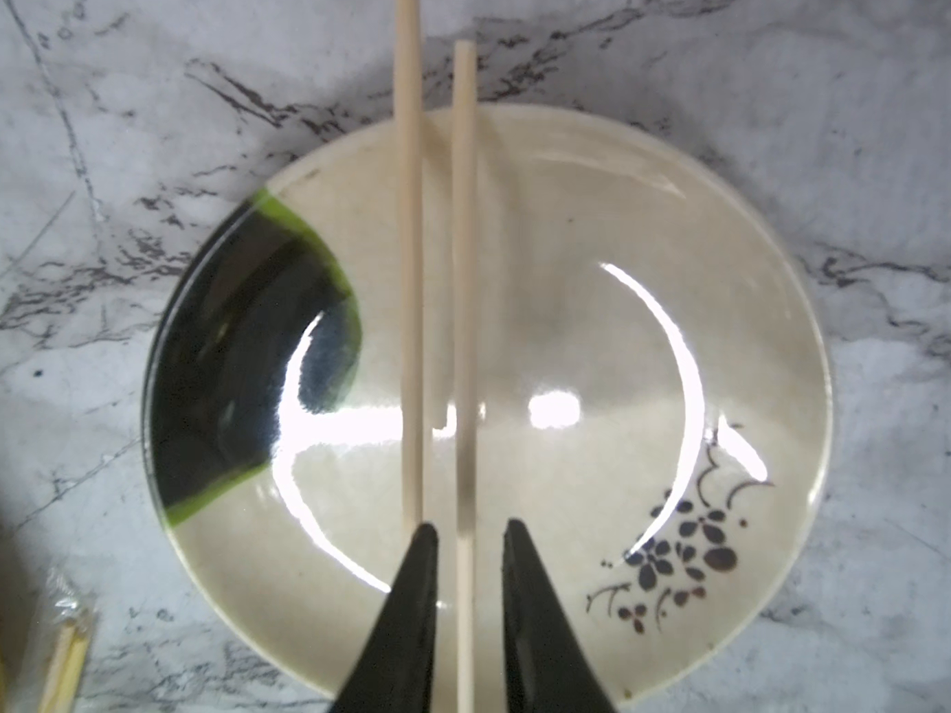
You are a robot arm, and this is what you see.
| claw alignment to the cream plate seen at 614,233 | Right by 3.1 cm, up by 5.3 cm |
| depth at the cream plate seen at 614,233 | 10.2 cm |
